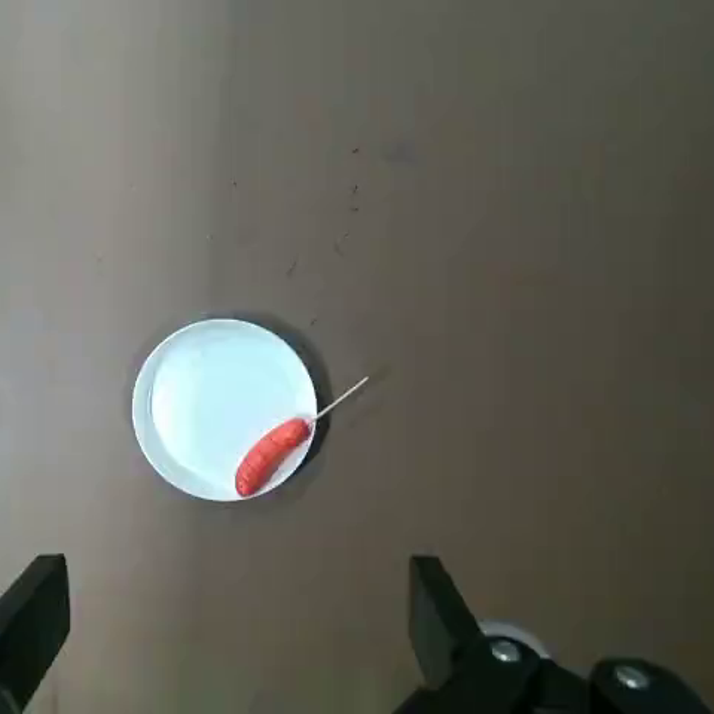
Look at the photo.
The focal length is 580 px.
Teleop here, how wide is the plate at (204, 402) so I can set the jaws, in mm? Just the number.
185

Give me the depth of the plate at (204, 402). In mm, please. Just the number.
587

